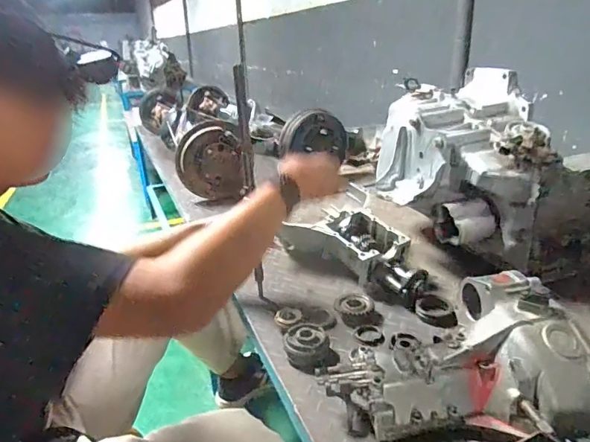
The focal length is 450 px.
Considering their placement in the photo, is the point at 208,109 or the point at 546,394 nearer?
the point at 546,394

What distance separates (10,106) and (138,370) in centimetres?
56.2

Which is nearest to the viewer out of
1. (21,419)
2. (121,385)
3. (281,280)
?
(21,419)

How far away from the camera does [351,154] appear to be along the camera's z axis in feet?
6.195

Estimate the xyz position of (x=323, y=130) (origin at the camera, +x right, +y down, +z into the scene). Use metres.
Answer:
(0.105, -0.332, 1.640)

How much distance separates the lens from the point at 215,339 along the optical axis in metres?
1.112

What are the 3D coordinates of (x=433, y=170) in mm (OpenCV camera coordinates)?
(300, -109, 970)

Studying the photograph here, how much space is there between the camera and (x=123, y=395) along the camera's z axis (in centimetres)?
89.3

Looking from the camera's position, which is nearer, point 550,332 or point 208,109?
point 550,332

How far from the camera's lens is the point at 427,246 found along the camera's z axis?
45.09 inches

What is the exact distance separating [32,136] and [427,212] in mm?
783

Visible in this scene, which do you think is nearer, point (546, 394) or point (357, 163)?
point (546, 394)

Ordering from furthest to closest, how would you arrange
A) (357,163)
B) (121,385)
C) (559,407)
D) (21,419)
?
1. (357,163)
2. (121,385)
3. (21,419)
4. (559,407)

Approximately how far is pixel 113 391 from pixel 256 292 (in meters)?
0.336

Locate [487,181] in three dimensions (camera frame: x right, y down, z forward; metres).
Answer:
(0.386, -0.078, 0.896)

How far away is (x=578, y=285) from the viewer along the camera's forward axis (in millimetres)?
944

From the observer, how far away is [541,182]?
862 millimetres

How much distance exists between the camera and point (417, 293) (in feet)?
2.945

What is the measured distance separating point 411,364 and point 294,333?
0.705ft

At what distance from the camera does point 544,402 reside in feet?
1.916

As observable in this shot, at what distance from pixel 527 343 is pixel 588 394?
0.295ft

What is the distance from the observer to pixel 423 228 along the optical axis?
1209 mm

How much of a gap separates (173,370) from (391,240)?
42.98 inches
